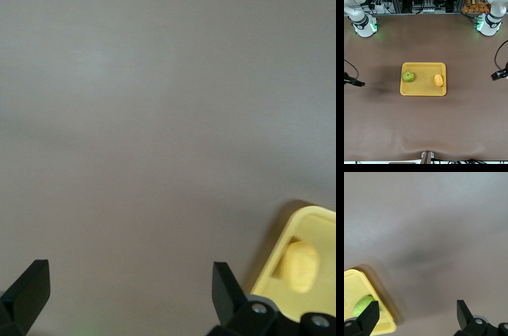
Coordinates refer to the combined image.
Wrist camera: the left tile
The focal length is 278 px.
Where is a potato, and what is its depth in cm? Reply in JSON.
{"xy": [297, 266], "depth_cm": 48.1}
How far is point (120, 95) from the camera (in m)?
0.488
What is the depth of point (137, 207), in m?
0.535
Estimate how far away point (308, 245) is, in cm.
48.6
